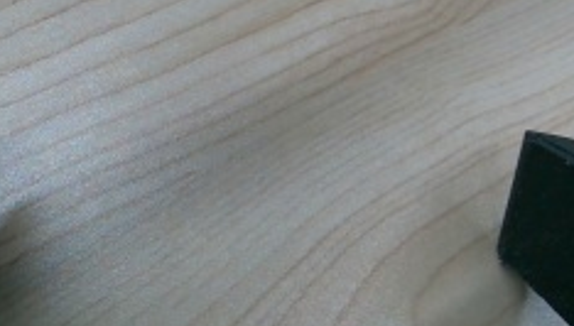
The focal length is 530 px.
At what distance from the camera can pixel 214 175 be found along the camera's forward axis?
10.1 centimetres

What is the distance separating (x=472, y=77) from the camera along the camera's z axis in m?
0.117

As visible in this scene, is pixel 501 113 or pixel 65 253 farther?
pixel 501 113

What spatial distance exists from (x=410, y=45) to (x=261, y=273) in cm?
5.9

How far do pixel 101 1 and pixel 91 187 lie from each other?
44 millimetres

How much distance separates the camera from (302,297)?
0.095 metres

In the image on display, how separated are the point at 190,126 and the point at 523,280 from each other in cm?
6.7

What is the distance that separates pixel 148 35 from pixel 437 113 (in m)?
0.062

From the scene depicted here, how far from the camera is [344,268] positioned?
98 mm

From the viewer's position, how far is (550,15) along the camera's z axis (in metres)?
0.126

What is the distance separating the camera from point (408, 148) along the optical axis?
0.109 m

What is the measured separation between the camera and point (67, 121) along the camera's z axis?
101 millimetres

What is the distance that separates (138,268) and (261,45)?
0.053 m

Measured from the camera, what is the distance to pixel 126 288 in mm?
91

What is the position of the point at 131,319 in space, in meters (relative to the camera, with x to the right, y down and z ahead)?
(-0.027, 0.027, 0.089)

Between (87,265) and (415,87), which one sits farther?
(415,87)

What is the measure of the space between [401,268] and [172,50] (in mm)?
62

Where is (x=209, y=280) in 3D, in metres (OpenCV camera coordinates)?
(-0.014, 0.021, 0.094)

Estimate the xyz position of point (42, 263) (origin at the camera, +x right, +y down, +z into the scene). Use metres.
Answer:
(-0.044, 0.018, 0.090)

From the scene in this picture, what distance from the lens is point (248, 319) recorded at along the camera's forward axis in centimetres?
9.2
